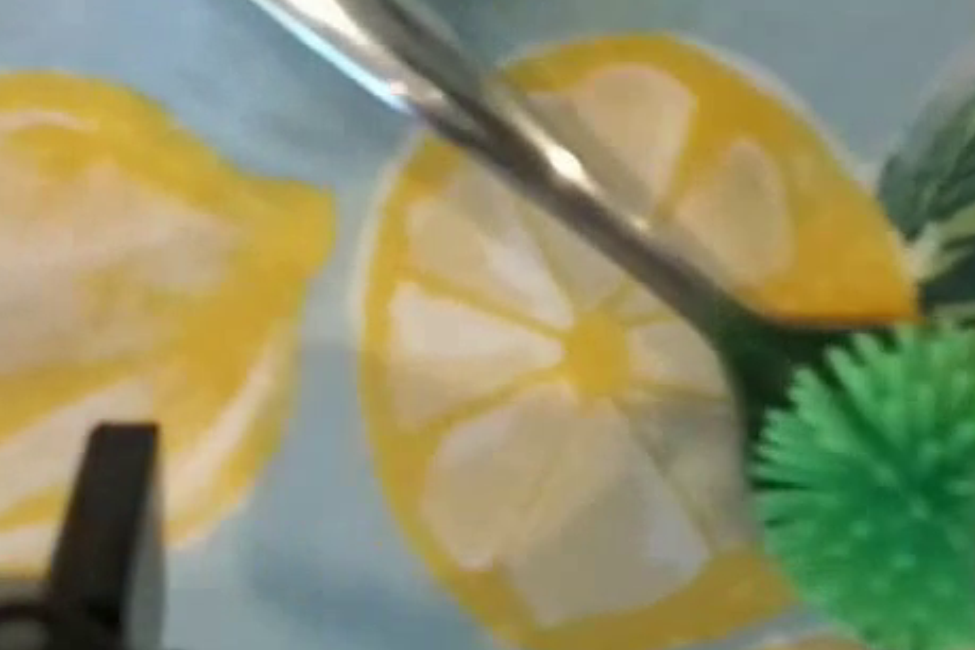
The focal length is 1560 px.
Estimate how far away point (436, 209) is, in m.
0.198
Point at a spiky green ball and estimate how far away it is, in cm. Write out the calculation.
Location: (878, 455)
Edge pixels: (843, 626), (961, 331)
Apparent span = √((961 − 843)² + (626 − 331)²) = 318 px
Real span ≈ 3.9 cm
Depth = focal length × real span / apparent span = 1560 × 3.9 / 318 = 19.1 cm
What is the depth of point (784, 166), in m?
0.197
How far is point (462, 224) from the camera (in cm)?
19.8
